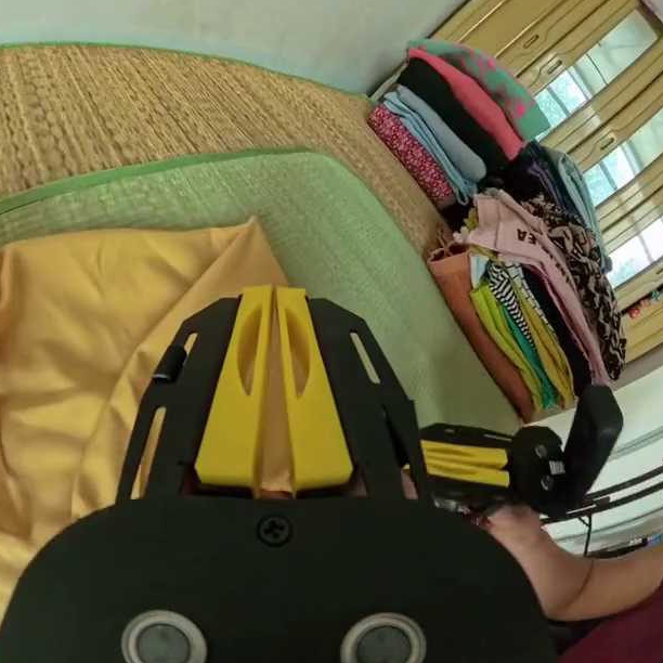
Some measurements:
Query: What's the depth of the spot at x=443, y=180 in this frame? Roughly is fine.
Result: Its depth is about 751 mm.
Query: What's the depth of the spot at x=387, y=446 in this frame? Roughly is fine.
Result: It's about 72 mm away.
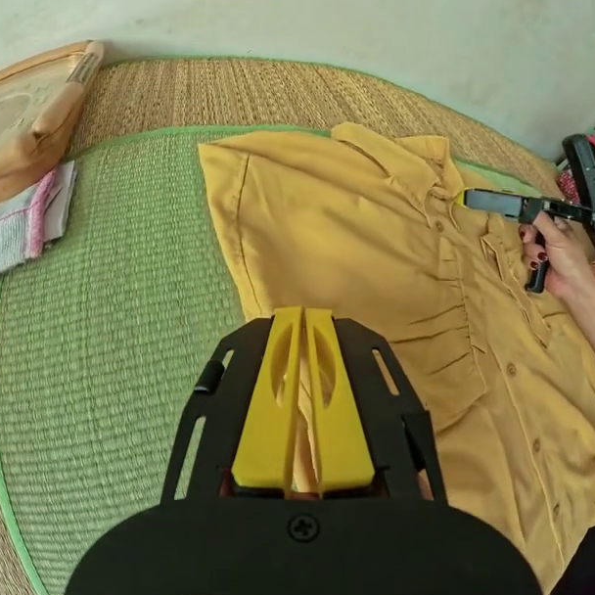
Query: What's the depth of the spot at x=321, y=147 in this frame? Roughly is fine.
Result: Its depth is about 289 mm.
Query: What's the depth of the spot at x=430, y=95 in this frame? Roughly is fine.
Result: It's about 590 mm away.
